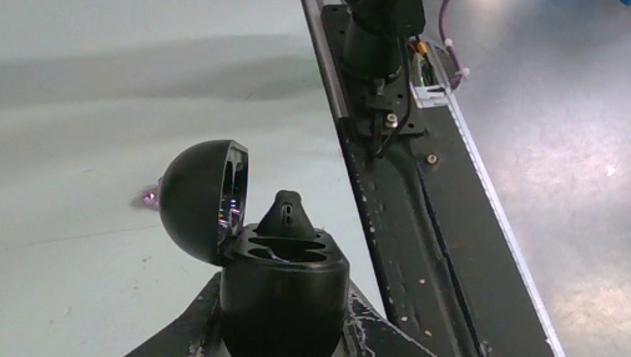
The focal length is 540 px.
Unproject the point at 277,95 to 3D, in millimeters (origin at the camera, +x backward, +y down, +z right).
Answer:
(-553, -83, -39)

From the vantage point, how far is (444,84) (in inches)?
23.18

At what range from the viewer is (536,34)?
66.5cm

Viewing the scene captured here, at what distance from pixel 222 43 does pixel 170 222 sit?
520mm

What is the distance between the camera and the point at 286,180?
19.27 inches

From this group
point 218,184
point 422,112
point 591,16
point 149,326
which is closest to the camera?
point 218,184

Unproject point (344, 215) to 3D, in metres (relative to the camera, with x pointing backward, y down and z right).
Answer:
(-0.475, 0.033, 0.026)

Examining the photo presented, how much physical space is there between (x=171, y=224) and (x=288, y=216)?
2.5cm

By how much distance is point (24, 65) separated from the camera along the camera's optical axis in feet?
1.748

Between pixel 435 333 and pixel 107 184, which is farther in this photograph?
pixel 107 184

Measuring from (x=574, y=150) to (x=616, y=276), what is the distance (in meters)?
0.142

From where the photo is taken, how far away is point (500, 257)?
46.3 centimetres

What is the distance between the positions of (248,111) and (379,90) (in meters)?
0.132

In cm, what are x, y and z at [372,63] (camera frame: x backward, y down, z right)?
(-54.1, -11.2, 5.5)

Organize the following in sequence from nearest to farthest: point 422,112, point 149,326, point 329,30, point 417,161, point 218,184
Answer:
point 218,184 < point 149,326 < point 417,161 < point 422,112 < point 329,30

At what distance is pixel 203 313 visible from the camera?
10.7 cm

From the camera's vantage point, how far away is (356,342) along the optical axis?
0.093m

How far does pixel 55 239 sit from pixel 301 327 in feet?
1.284

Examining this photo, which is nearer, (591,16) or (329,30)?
(329,30)

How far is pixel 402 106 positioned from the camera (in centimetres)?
54.4

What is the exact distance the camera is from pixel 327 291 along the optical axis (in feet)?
0.312

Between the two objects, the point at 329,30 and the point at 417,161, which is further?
the point at 329,30

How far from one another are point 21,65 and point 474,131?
0.460 m
